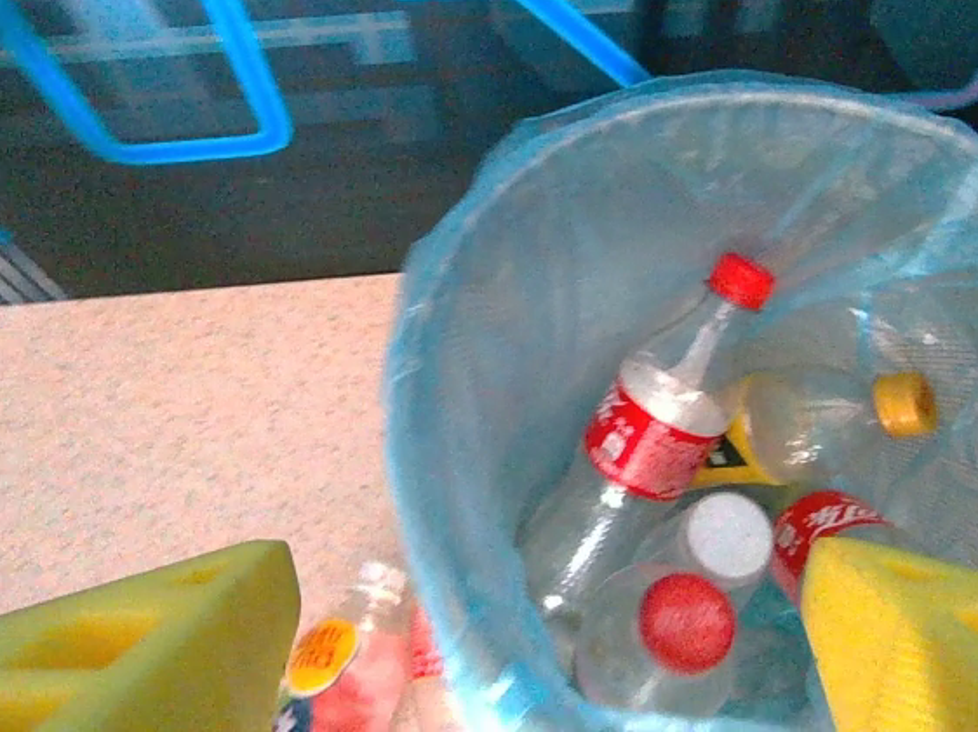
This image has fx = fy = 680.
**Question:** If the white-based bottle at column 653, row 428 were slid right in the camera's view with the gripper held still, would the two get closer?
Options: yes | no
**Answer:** no

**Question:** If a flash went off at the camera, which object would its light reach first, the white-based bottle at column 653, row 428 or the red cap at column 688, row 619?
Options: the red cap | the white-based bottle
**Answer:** the red cap

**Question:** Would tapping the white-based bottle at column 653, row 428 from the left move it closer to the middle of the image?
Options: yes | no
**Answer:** no

